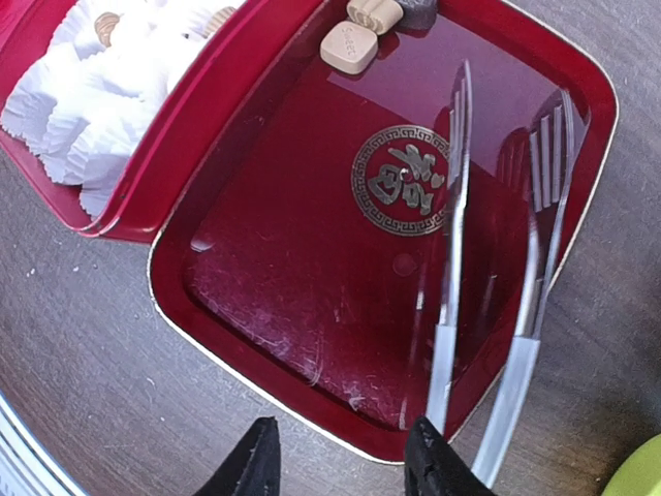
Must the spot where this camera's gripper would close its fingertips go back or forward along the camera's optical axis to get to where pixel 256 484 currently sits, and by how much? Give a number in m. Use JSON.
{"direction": "back", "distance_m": 0.022}

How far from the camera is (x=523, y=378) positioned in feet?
0.44

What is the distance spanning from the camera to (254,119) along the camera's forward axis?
164 millimetres

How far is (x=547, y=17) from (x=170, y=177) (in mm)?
243

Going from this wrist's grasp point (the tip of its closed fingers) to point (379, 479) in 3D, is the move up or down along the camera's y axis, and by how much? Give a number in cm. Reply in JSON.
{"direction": "down", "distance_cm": 7.0}

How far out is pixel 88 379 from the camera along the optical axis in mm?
174

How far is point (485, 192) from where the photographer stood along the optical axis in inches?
6.32

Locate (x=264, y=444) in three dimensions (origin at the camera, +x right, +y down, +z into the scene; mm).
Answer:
(-18, 52, 80)

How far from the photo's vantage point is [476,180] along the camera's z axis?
161 mm

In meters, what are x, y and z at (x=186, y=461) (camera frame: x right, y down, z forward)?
(-0.088, 0.126, 0.166)

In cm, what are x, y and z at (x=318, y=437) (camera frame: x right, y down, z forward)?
(-0.9, 9.8, 16.1)

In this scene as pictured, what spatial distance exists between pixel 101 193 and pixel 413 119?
17.7 cm

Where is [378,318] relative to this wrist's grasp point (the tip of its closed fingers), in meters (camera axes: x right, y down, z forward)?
(0.018, -0.020, 0.069)

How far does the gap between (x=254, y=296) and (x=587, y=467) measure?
22.3cm

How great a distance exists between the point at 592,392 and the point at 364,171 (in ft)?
0.58

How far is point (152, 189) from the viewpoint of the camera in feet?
0.44

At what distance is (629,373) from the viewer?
0.15 m

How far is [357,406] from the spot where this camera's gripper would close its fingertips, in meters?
0.07

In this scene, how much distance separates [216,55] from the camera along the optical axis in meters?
0.12

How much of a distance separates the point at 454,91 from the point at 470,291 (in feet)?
0.34

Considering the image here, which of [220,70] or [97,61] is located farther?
[97,61]

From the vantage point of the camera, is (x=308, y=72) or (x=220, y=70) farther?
(x=308, y=72)

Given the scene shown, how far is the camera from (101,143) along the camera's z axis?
158mm

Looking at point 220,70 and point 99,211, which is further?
point 99,211

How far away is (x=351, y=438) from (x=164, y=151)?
0.15 metres
